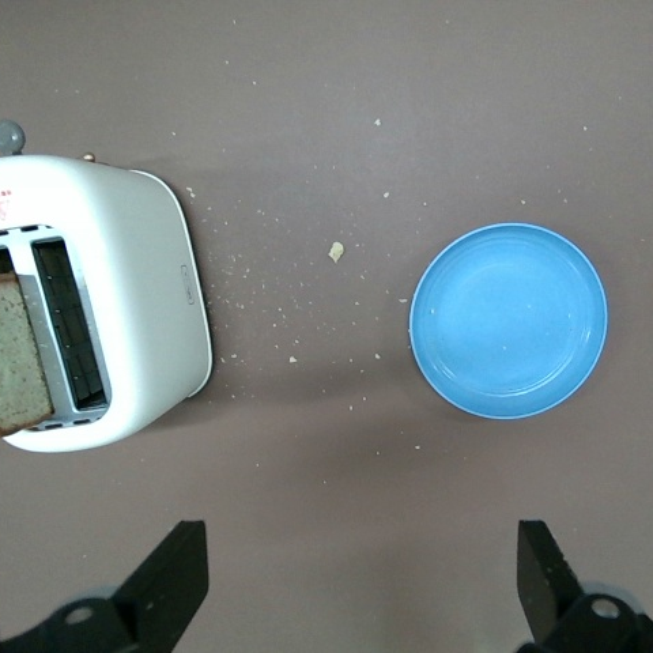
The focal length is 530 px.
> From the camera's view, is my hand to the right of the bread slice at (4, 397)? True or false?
True
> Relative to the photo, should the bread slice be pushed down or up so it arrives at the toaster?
Up
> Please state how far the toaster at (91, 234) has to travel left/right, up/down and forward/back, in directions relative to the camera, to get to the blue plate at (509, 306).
Right by 33.5cm; down by 4.4cm; forward by 16.7cm
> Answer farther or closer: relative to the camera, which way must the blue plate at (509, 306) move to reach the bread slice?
Closer
